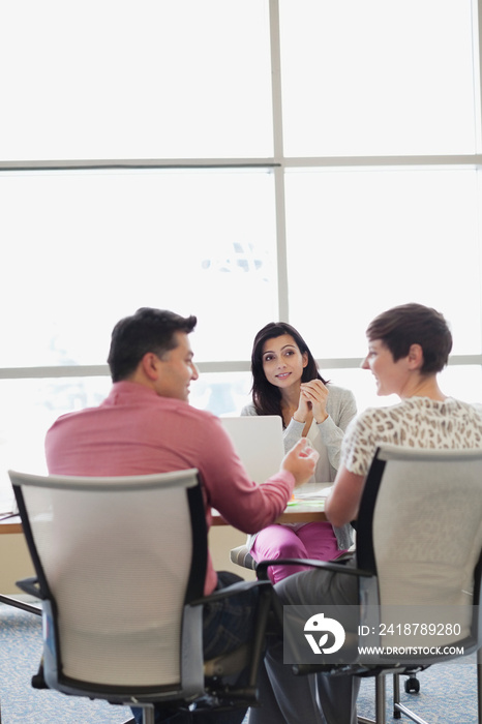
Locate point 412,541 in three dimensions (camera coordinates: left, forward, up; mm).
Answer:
(-373, 1692, -391)

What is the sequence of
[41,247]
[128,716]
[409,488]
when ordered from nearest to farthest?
[409,488] → [128,716] → [41,247]

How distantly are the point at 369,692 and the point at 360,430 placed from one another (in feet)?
4.92

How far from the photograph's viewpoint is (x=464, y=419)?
6.13 feet

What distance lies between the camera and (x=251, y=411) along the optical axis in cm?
316

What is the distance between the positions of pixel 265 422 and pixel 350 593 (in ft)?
2.34

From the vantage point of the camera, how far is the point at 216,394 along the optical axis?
14.2 feet

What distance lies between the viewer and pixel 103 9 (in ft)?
14.0

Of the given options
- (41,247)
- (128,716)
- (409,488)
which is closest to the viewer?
(409,488)

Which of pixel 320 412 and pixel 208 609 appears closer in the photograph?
pixel 208 609

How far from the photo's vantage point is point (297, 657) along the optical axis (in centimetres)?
183

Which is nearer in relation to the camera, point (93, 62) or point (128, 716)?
point (128, 716)

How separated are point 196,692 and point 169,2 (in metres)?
3.79

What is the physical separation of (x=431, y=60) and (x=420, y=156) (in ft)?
1.96

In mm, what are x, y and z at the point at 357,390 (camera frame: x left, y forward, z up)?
(-656, 4379, -160)

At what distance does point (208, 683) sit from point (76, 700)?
139 centimetres

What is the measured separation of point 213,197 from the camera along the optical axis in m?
4.32

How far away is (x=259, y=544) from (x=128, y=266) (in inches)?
87.1

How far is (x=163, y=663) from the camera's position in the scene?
1565mm

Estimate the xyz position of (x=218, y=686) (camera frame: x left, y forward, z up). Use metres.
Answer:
(0.05, 1.67, -0.70)

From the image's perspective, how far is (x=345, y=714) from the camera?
84.2 inches

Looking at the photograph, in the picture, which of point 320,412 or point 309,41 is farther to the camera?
point 309,41

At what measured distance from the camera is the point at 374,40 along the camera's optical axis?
442cm
